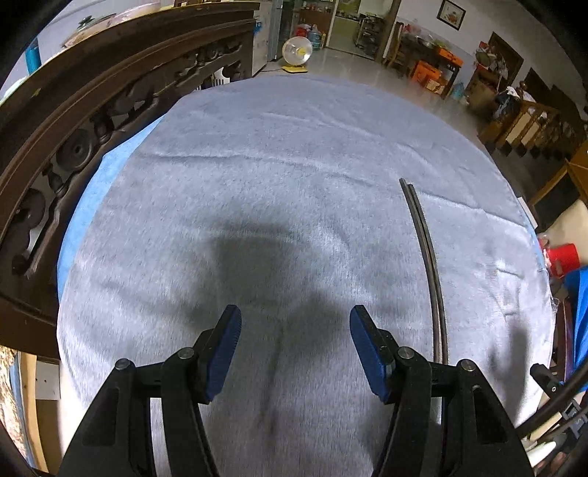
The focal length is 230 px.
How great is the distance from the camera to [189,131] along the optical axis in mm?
267

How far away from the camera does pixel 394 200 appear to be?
0.251 meters

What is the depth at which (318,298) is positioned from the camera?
186 millimetres

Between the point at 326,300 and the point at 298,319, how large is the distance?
0.029m

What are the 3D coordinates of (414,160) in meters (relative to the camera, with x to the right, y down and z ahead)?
(0.191, -0.145, 0.301)

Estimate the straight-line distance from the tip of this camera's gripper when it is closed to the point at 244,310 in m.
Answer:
0.060

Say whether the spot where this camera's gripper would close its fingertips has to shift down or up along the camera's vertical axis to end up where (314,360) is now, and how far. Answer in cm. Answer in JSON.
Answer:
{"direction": "down", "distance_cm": 5.0}

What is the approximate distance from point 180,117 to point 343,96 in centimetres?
31.8

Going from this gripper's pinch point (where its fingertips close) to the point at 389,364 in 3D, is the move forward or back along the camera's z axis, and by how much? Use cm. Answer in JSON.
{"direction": "back", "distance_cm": 6.3}

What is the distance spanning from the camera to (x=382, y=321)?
18.3 centimetres

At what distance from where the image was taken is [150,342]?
0.487ft

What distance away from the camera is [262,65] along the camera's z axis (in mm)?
1721

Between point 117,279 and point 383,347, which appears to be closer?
point 383,347

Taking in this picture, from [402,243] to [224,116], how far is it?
1.013ft

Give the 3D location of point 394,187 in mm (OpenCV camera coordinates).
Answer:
(128, -83, 261)

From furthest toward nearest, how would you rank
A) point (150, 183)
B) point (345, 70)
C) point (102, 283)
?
point (345, 70) > point (150, 183) > point (102, 283)

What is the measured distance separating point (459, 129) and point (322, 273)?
10.025ft

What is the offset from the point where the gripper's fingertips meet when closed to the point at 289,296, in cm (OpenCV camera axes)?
(-0.4, 0.2, 5.4)

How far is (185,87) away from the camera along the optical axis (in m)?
0.343

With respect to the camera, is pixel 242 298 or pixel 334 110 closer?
pixel 242 298

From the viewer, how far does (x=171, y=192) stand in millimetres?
216

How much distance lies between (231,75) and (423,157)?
25.25 inches

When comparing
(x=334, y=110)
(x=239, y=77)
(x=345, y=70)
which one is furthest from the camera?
(x=345, y=70)

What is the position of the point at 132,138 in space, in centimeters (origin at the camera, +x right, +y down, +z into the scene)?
(-25.0, -17.6, 25.0)

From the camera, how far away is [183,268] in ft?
0.597

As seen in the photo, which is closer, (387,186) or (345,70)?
(387,186)

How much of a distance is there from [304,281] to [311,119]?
263mm
